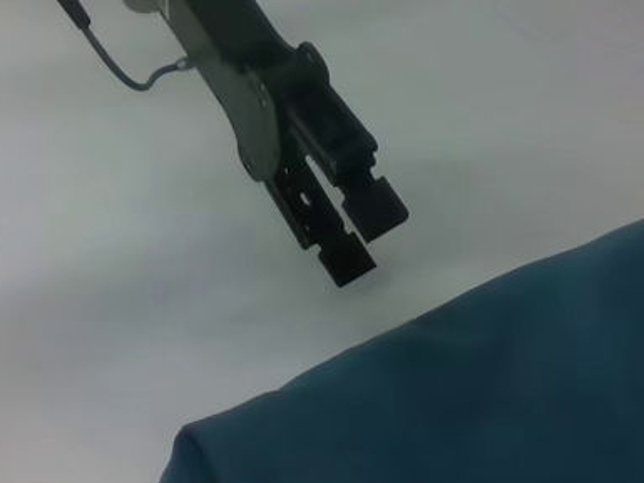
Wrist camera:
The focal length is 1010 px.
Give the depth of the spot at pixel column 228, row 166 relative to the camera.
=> 22.9 in
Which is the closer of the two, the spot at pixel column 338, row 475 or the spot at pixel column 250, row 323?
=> The spot at pixel column 338, row 475
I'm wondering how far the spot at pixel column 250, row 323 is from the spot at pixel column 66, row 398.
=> 3.6 in
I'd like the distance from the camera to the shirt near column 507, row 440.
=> 15.4 in
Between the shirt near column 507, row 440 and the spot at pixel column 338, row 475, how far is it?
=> 2.8 in
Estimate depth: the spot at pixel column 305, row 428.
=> 14.7 in
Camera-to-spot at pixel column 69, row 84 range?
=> 25.7 in
